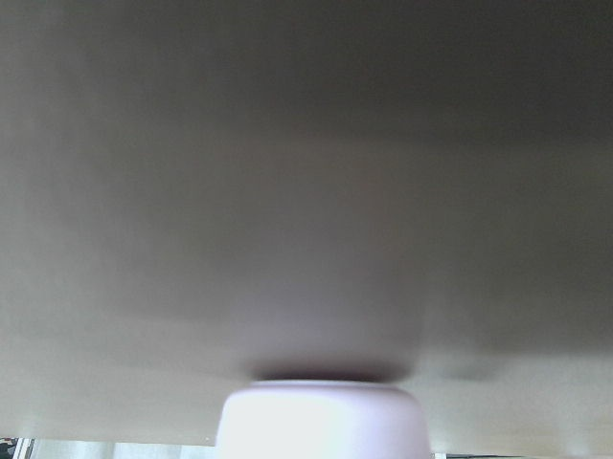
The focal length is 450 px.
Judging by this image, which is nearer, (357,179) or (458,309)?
(357,179)

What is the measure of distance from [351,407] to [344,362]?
0.53 inches

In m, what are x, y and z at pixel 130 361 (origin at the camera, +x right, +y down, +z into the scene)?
(-0.044, 0.032, 0.111)

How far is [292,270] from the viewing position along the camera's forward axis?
2.17 inches

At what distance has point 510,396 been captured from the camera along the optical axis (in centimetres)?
14.6

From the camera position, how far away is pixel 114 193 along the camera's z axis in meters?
0.042

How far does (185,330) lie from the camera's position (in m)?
0.082

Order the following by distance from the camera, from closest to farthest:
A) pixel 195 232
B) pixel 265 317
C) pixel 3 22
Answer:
pixel 3 22 < pixel 195 232 < pixel 265 317

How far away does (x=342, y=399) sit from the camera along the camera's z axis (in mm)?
109

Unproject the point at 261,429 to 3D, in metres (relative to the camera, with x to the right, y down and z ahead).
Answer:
(-0.011, 0.048, 0.107)

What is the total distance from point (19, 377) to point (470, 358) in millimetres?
135

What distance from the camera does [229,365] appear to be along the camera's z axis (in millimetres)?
111

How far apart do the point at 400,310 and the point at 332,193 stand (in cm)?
3.3

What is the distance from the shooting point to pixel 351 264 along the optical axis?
0.052m

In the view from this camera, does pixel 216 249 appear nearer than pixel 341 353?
Yes

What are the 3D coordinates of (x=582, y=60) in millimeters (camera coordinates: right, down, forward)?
(17, -10, 27)

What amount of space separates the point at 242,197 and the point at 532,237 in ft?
0.096

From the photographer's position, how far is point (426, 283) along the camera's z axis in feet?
0.185

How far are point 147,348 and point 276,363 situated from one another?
30 millimetres

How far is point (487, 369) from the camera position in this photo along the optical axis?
0.347ft

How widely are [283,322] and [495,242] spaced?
0.040 metres

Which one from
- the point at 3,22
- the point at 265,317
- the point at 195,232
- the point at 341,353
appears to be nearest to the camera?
the point at 3,22

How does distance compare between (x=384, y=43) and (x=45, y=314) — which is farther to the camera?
(x=45, y=314)
